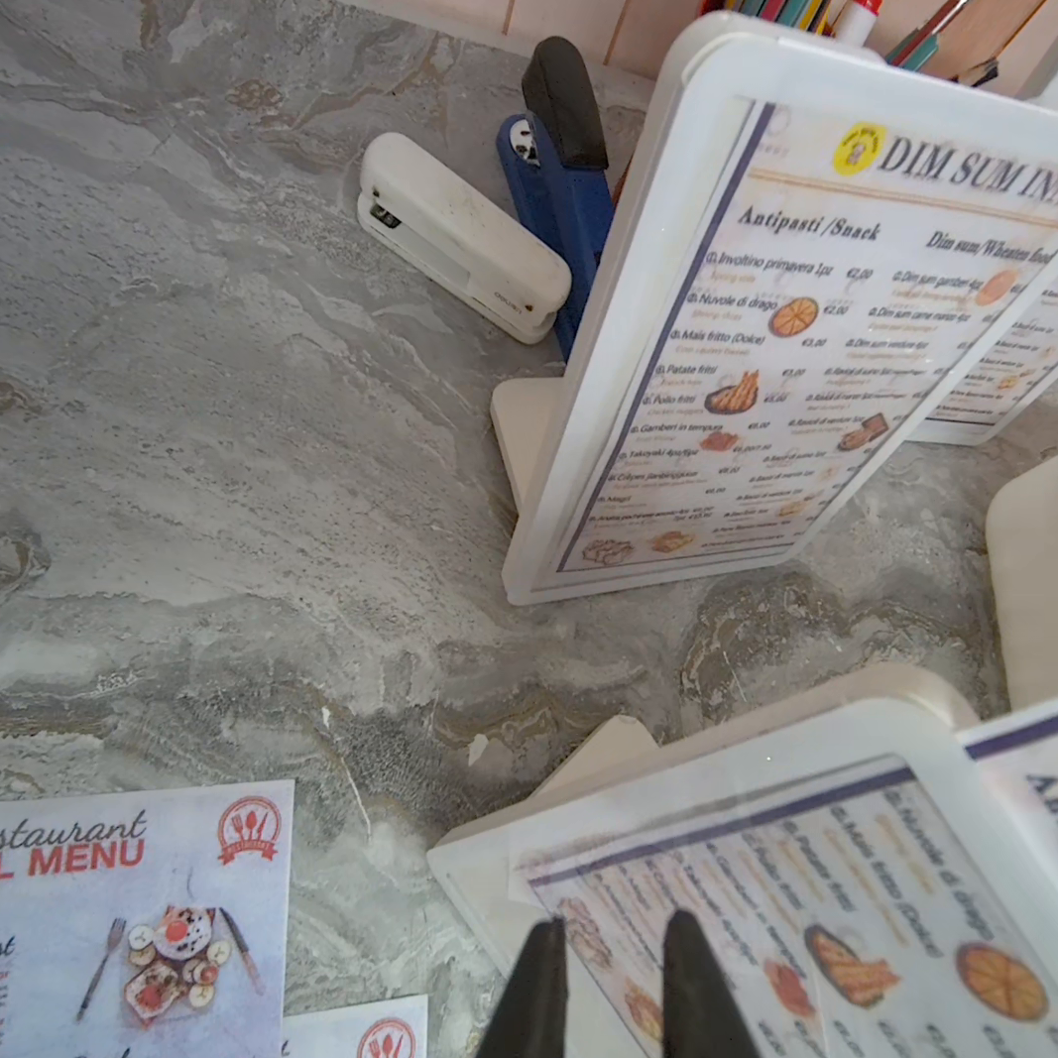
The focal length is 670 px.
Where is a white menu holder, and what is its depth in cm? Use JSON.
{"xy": [853, 210], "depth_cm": 17.5}
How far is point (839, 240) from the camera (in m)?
0.18
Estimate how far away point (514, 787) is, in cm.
28.4
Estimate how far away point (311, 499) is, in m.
0.28
